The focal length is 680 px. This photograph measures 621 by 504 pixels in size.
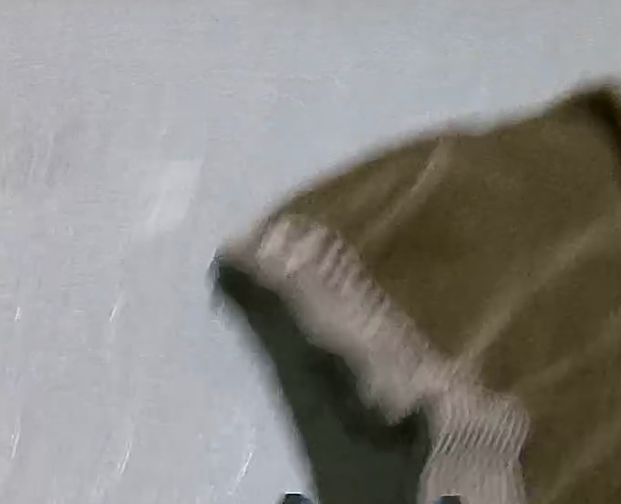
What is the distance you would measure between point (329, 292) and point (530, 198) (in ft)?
0.54

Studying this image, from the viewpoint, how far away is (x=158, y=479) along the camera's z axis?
279mm

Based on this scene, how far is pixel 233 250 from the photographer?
332 mm

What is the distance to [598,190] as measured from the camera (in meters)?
0.41

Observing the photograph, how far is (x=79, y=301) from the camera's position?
35.1 centimetres

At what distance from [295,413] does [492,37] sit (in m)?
0.44

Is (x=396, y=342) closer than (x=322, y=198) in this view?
Yes

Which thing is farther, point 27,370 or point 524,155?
point 524,155

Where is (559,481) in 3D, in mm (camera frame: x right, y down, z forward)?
(92, 84, 229)

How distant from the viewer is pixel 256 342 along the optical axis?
1.014ft

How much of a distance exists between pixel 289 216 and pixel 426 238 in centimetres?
7.2

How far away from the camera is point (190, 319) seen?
1.129ft

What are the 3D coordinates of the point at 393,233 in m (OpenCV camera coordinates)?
(0.042, -0.010, 0.350)

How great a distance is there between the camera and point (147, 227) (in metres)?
0.39

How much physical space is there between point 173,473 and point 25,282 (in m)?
0.15

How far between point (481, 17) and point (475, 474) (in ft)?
1.71

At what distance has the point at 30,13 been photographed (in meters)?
0.61

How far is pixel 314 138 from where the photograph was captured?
46.1cm

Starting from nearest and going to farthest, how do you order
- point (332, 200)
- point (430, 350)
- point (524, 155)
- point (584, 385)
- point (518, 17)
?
1. point (584, 385)
2. point (430, 350)
3. point (332, 200)
4. point (524, 155)
5. point (518, 17)

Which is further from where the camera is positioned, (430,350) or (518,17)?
(518,17)

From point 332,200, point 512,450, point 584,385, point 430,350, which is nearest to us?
point 512,450

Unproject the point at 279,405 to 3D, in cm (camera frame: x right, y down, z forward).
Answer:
(-1.5, 7.0, 30.9)

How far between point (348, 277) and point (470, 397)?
3.58 inches
